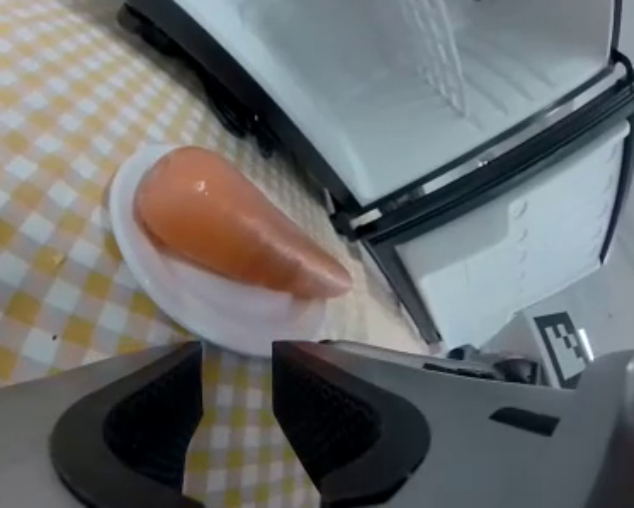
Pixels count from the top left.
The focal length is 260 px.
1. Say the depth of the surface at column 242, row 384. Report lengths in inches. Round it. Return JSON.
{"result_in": 5}
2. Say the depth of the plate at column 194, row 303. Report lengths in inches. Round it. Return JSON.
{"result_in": 4}
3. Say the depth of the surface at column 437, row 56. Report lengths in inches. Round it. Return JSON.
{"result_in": 10}
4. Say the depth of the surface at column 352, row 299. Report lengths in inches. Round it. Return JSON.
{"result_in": 12}
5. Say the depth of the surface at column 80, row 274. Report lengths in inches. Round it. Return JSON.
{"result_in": 3}
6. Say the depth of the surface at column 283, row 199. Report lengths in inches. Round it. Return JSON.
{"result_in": 10}
